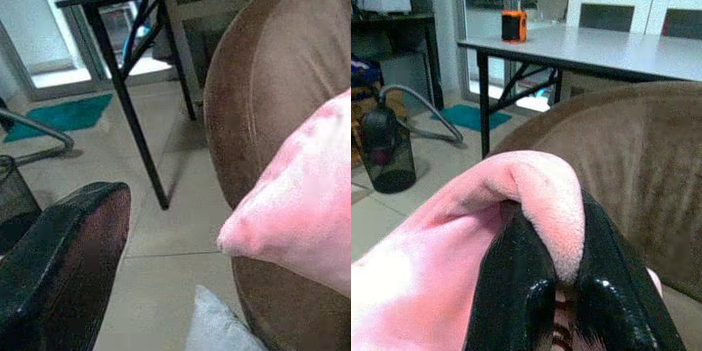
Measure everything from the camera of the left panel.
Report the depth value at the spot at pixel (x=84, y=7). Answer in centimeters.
97.4
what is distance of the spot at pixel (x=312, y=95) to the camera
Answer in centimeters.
63.0
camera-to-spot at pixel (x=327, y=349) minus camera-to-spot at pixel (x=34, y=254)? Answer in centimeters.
40.3
